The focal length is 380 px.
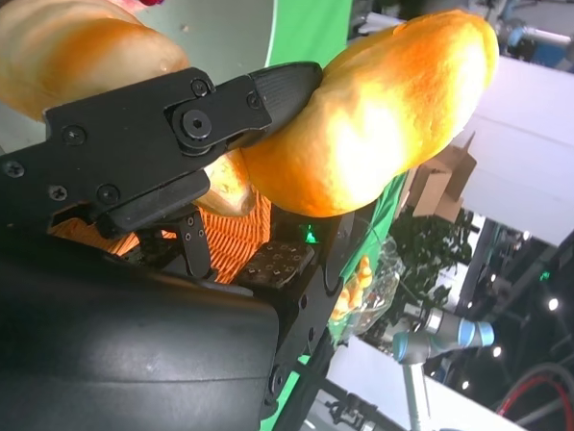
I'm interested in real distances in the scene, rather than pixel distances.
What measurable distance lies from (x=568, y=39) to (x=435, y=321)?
7.245ft

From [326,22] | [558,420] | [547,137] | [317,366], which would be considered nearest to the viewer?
[326,22]

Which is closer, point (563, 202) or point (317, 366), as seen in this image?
point (317, 366)

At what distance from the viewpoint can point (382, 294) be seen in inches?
40.31

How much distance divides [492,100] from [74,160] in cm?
252.6

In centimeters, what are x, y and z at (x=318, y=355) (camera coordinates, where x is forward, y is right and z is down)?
(114.4, 9.7, 42.8)

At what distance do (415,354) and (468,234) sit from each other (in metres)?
4.124

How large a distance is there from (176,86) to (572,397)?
574.1 centimetres

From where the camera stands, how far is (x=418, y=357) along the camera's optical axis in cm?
148.8

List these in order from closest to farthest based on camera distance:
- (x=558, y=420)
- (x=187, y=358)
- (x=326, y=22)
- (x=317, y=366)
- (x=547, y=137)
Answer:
(x=187, y=358), (x=326, y=22), (x=317, y=366), (x=547, y=137), (x=558, y=420)

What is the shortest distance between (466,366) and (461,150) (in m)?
4.268

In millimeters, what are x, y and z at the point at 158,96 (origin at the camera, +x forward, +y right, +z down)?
(77, -26, -24)

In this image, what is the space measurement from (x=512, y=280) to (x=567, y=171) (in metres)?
3.729

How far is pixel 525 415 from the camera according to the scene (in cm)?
515.7

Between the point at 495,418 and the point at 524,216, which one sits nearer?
the point at 495,418

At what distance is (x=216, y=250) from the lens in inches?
16.97

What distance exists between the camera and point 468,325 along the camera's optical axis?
1163mm

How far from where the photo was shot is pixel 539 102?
81.00 inches

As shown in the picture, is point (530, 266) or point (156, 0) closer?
point (156, 0)

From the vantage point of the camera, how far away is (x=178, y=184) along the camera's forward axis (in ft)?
0.260

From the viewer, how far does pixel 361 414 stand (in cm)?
78.8

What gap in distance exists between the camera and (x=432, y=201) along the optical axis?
2432 mm

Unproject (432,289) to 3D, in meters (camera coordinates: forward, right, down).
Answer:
(4.733, 1.843, 0.934)
